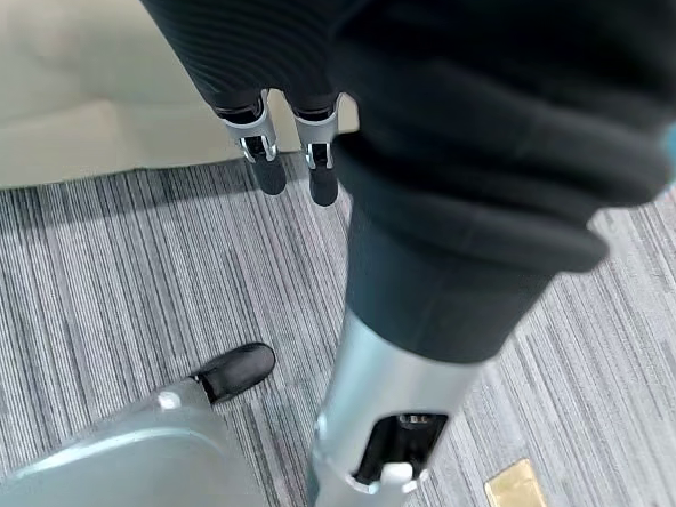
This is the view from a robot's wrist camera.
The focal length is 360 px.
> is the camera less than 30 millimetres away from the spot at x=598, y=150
No
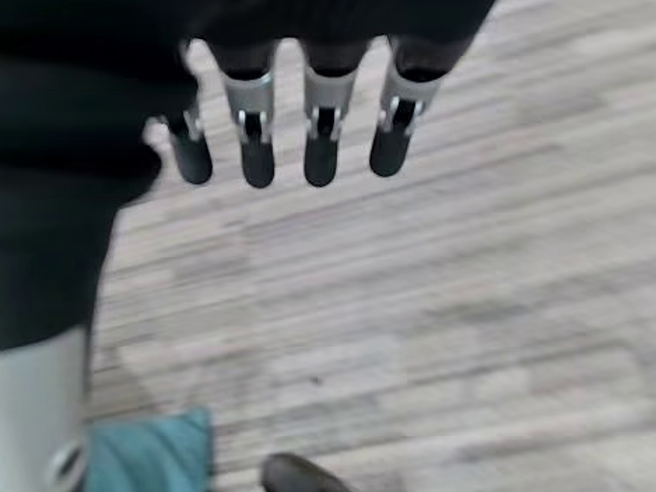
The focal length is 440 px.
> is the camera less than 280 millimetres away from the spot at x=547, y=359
No
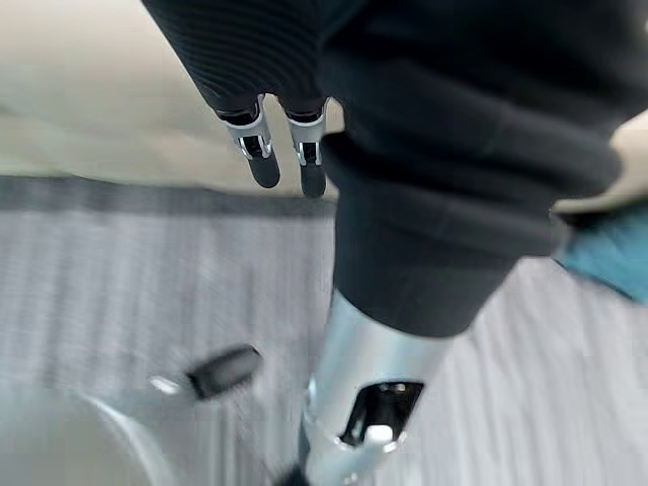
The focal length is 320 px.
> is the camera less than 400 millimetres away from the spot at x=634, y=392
No
